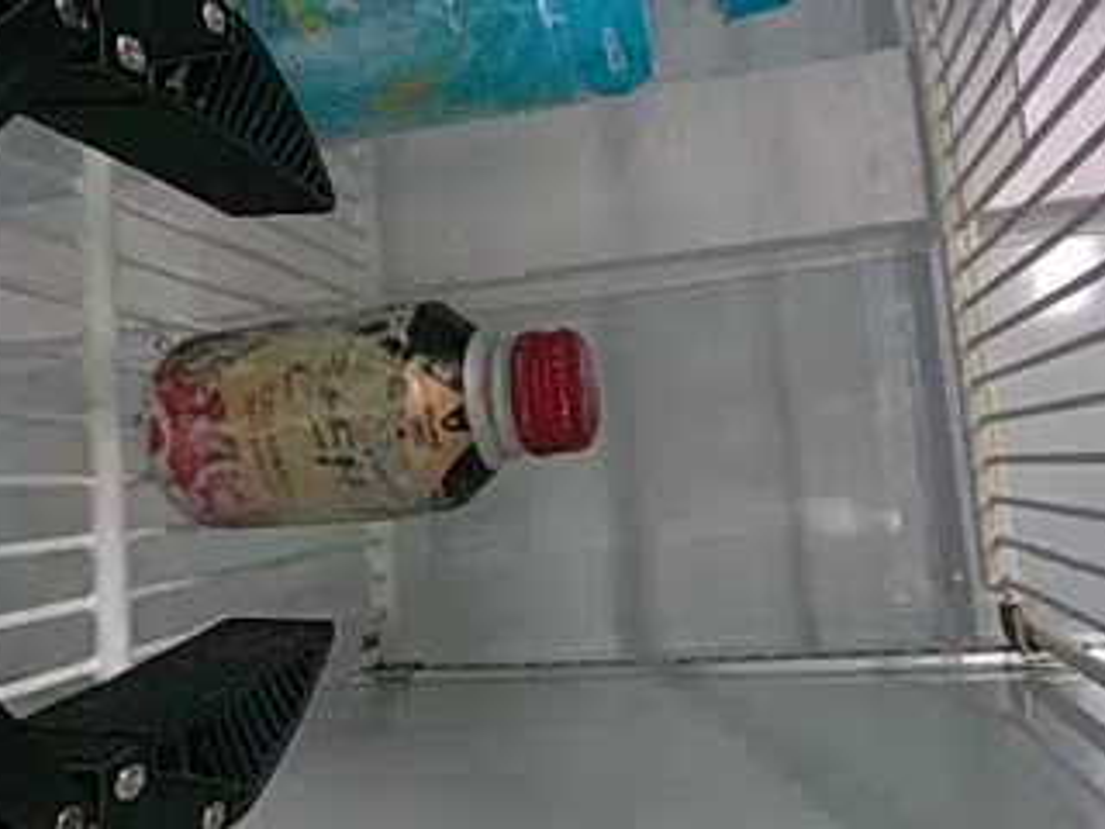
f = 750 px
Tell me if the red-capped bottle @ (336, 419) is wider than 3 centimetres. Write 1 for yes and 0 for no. 1
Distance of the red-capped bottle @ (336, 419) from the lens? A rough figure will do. ~21 centimetres.
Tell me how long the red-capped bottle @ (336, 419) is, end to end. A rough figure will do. ~13 centimetres.
